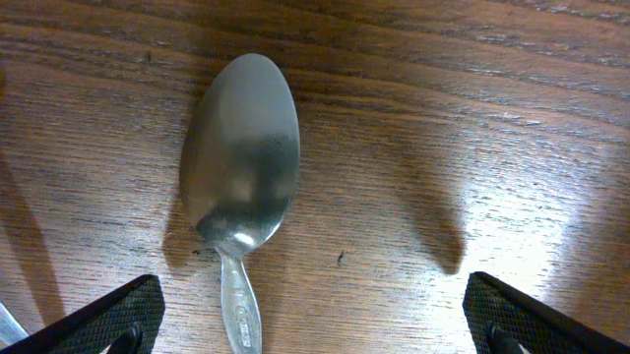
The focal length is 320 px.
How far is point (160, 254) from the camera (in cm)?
9.8
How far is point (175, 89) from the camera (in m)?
0.074
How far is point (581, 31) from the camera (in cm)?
6.8
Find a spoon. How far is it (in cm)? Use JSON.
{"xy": [239, 167], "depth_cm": 7.5}
